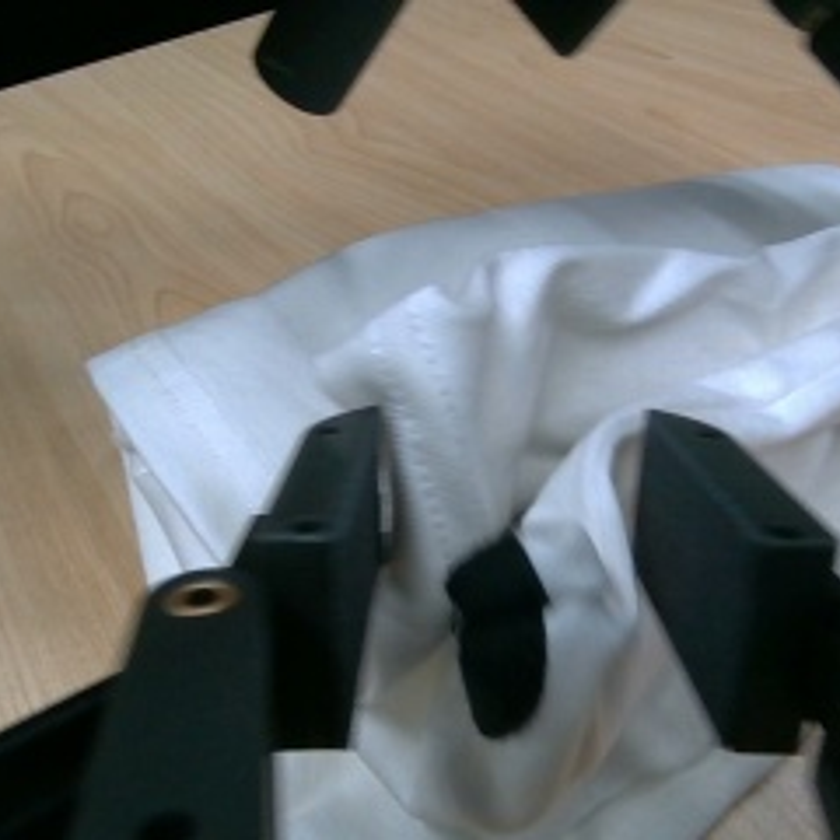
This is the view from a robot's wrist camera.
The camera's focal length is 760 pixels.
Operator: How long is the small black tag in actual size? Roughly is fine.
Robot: 1 inch
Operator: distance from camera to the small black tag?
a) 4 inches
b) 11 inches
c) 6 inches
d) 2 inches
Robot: a) 4 inches
